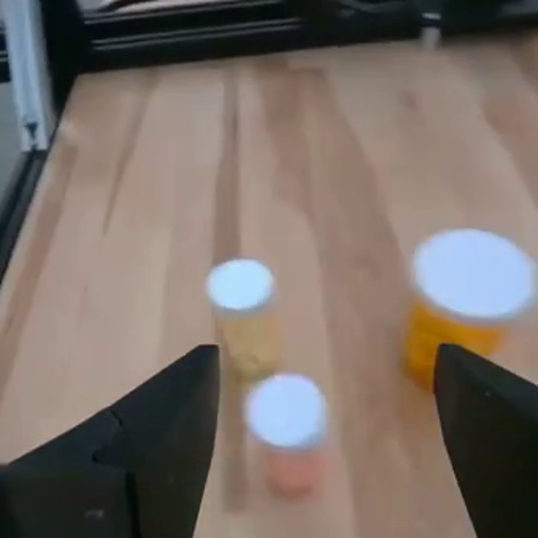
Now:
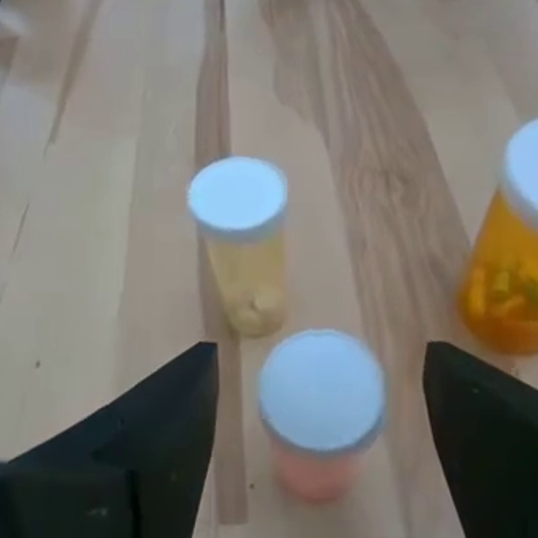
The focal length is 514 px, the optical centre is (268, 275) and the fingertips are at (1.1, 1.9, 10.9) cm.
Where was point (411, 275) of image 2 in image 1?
[373, 335]
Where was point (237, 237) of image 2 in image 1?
[239, 314]
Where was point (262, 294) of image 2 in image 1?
[259, 352]
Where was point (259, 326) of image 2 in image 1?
[257, 373]
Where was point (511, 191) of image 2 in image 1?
[415, 286]
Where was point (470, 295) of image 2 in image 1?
[410, 351]
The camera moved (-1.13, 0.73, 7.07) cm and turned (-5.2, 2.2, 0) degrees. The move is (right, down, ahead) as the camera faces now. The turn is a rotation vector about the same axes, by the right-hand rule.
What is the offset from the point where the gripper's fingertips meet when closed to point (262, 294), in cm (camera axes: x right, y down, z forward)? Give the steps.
In image 1: (259, 352)
Lens distortion: small
Corrected for the turn = (259, 352) rotated by (5.2, -2.2, 0) degrees = (239, 305)
Shift in x = 239 − 262 = -23 px
Pixels from centre = 239 − 268 = -29 px
Depth = (focal length × move right − pixels from centre × move ahead) / shift = (514 × (-1.13) − (-29) × 7.07) / (-23) = (-580.82 − (-205.03)) / (-23) = -375.79 / (-23) = 16.3 cm
Right of the camera = (x − centre x) × depth / focal length = (262 − 268) × 16.3 / 514 = -0.2 cm
Down from the camera = (y − centre y) × depth / focal length = (294 − 275) × 16.3 / 514 = 0.6 cm
Offset = (right, down, depth) − fingertips = (-0.2, 0.6, 16.3) − (1.1, 1.9, 10.9) = (-1.3, -1.3, 5.4) cm
Is that point where the fingertips would close? no
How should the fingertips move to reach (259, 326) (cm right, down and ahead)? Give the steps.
In image 1: (257, 373)
Lens distortion: small
Corrected for the turn = (257, 373) rotated by (5.2, -2.2, 0) degrees = (237, 325)
Shift in x = 237 − 259 = -22 px
Pixels from centre = 237 − 268 = -31 px
Depth = (focal length × move right − pixels from centre × move ahead) / shift = (514 × (-1.13) − (-31) × 7.07) / (-22) = (-580.82 − (-219.17)) / (-22) = -361.65 / (-22) = 16.4 cm
Right of the camera = (x − centre x) × depth / focal length = (259 − 268) × 16.4 / 514 = -0.3 cm
Down from the camera = (y − centre y) × depth / focal length = (326 − 275) × 16.4 / 514 = 1.6 cm
Offset = (right, down, depth) − fingertips = (-0.3, 1.6, 16.4) − (1.1, 1.9, 10.9) = (-1.4, -0.3, 5.5) cm
Is that point where the fingertips would close? no
